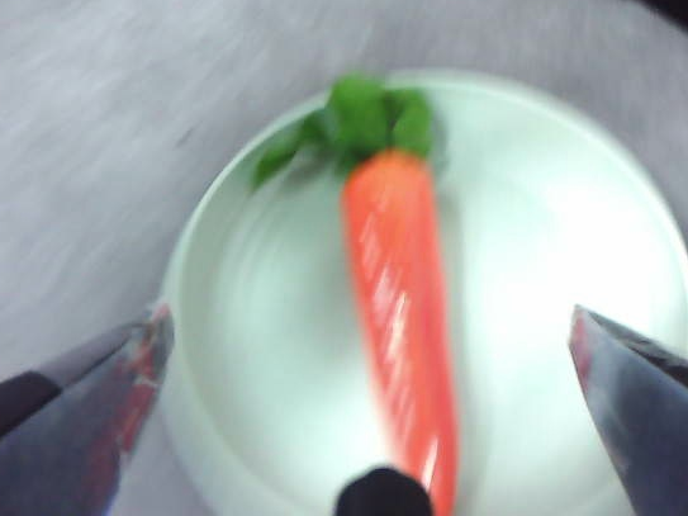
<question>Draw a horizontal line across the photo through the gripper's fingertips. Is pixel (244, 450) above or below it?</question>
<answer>below</answer>
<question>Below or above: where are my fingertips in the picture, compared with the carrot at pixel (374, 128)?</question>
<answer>below</answer>
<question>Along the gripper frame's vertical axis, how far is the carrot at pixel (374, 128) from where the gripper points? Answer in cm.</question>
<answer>up: 2.0 cm</answer>
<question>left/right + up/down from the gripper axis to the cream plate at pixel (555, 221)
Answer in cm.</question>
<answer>right: 7.7 cm, then down: 2.0 cm</answer>
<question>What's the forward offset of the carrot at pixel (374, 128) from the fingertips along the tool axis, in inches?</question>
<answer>4.3 in</answer>
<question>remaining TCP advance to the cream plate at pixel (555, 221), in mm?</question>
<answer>110 mm</answer>
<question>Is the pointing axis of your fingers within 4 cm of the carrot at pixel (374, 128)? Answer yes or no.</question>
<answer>yes</answer>
